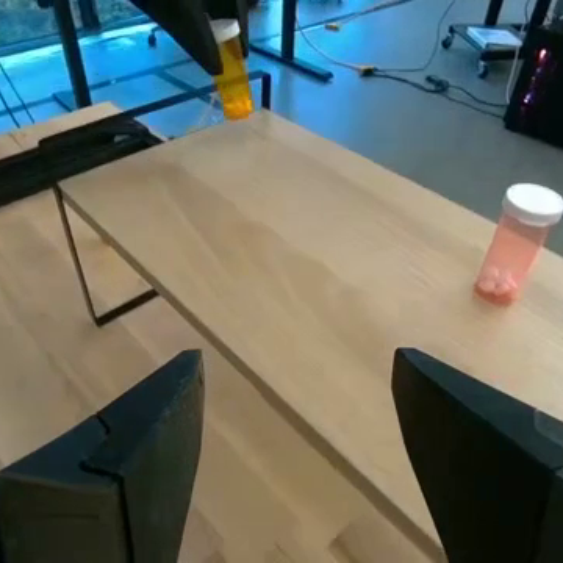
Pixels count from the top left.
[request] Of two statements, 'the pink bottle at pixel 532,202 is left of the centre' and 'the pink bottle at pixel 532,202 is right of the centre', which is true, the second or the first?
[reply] the second
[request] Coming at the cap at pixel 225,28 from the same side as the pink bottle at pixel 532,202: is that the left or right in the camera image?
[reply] right
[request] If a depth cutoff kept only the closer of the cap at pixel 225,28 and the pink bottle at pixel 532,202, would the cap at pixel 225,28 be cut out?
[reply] yes
